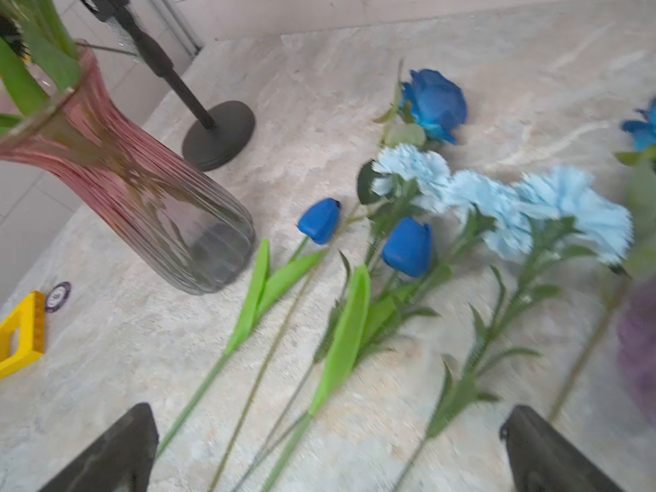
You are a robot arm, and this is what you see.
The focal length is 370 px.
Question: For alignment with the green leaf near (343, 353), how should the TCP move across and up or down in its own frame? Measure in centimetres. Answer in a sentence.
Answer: To center the green leaf near (343, 353) on the tool axis, the gripper moves 0.6 centimetres to the right and 12.1 centimetres down.

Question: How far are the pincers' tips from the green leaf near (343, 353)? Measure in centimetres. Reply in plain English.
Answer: Straight-line range from the fingertips to the green leaf near (343, 353): 17.9 centimetres.

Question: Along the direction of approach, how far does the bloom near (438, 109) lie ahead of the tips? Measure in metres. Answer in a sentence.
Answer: Moving straight along its axis, the tool tip reaches the level of the bloom near (438, 109) after 0.276 metres.

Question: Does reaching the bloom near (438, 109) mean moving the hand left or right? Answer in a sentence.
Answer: To bring the tool in line with the bloom near (438, 109), nudge it right.

